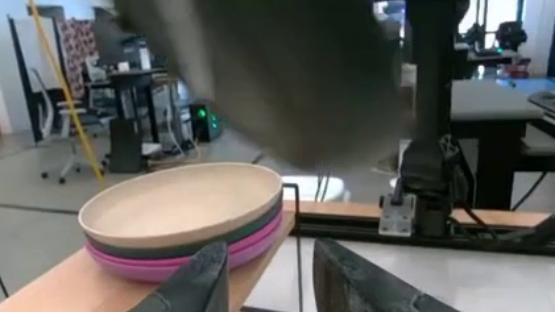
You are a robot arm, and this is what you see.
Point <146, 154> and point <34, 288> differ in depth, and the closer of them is point <34, 288>.
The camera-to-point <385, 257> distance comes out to 0.680 m.
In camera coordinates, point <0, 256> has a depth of 2.503 m.
